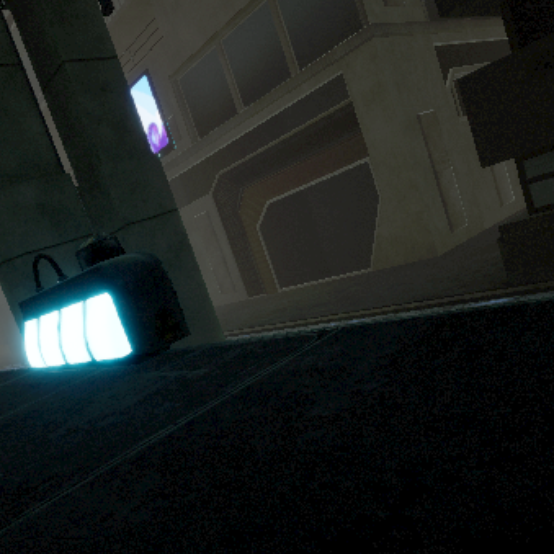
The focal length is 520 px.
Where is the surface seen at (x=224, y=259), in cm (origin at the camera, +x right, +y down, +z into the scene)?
(-219, -66, 2129)

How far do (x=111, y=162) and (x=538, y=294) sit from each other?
6.65m

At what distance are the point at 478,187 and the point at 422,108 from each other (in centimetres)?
328

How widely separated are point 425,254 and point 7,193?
12.8 m

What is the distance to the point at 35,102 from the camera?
5561 millimetres

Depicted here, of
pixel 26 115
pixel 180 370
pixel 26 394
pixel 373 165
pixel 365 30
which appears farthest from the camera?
pixel 373 165

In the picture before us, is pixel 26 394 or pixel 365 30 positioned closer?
pixel 26 394

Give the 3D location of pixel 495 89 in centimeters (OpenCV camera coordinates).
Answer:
(333, -287, 918)

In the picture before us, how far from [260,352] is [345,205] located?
15800 millimetres

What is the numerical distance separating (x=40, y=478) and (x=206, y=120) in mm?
20173

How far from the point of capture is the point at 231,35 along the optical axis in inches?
717

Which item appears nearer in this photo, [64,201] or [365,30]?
[64,201]

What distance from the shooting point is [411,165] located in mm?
15243

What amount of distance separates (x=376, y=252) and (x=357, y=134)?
3.46m

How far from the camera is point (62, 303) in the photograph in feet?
7.38

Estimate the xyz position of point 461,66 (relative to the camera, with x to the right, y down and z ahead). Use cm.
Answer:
(563, -650, 1838)

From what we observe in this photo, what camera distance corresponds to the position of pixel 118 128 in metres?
5.71

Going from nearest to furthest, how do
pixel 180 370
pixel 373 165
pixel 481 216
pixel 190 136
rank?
pixel 180 370 < pixel 373 165 < pixel 481 216 < pixel 190 136

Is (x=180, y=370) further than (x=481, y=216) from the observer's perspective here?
No

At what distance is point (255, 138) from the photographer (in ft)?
61.0

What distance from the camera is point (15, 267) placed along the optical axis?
4699 mm

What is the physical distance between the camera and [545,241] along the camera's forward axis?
927cm

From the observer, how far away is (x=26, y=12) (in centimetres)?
557
